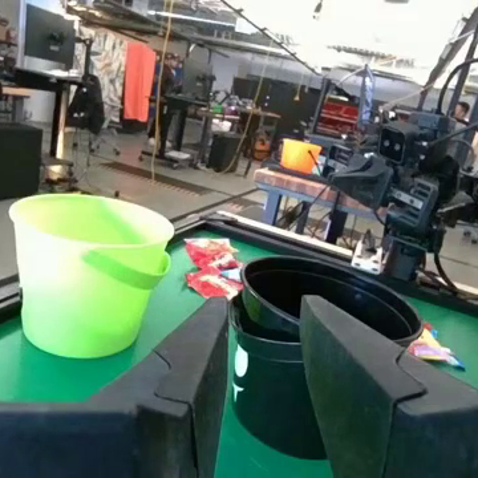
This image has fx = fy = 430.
left or right from the fingertips to the black bucket @ x=272, y=405: Right.
remaining stroke from the jaw tips to the black bucket @ x=272, y=405: 16cm.
